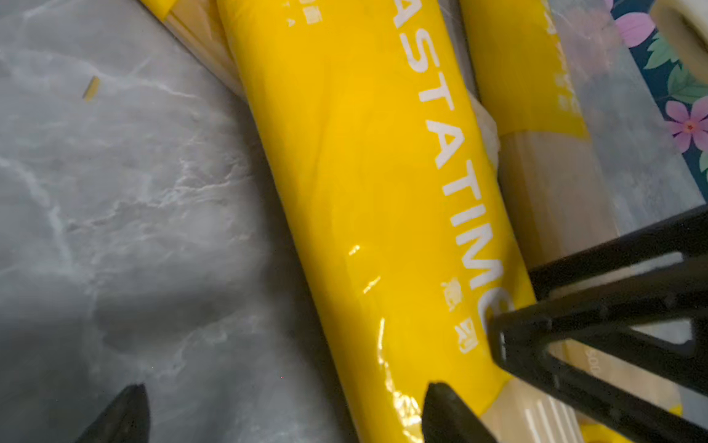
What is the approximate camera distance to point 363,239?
124 mm

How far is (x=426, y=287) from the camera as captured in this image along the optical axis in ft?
0.44

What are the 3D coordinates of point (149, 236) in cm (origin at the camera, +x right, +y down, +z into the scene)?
(-6.1, 0.4, 11.6)

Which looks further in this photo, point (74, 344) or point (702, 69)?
point (702, 69)

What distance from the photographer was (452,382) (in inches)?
5.32

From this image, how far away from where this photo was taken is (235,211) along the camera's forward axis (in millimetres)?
136

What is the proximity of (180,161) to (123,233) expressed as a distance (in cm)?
2.8

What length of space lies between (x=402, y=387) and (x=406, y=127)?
7.2cm

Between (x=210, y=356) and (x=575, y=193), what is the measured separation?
0.20 meters

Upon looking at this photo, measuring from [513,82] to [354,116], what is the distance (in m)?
0.15

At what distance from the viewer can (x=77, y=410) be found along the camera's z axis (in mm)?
97

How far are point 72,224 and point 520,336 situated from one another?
13.6 centimetres

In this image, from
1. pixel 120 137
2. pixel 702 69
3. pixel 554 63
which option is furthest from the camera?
pixel 554 63

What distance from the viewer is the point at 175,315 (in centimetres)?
11.7

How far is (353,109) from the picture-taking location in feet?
0.41

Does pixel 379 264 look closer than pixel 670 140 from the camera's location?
Yes

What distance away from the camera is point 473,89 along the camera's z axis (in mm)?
253

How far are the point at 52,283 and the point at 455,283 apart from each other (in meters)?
0.12

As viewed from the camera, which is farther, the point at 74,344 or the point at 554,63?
the point at 554,63

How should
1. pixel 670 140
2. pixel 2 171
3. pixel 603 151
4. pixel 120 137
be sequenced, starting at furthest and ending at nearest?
pixel 670 140
pixel 603 151
pixel 120 137
pixel 2 171

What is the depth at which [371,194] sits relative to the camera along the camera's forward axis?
126 mm

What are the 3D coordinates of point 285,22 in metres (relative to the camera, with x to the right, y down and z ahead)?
(-0.021, -0.056, 0.116)

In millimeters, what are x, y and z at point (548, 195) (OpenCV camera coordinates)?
(97, -14, 229)
